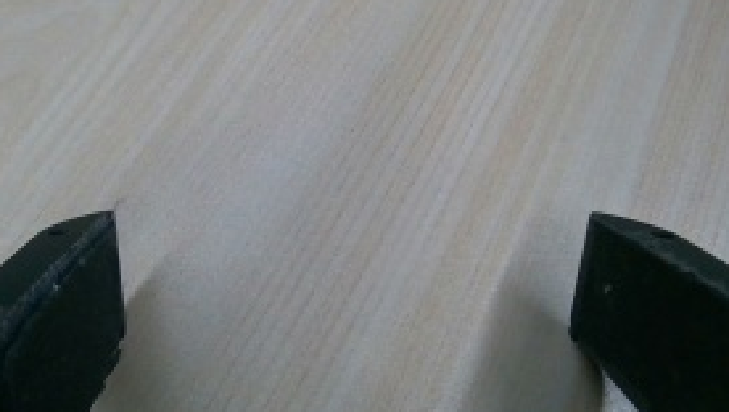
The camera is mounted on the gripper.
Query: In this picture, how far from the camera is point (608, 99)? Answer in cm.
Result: 13.5 cm
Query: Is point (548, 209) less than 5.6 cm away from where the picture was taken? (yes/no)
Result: No
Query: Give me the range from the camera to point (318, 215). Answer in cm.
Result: 11.4 cm
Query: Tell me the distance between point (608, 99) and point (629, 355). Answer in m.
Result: 0.070 m
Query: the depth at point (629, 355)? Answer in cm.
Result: 8.4 cm
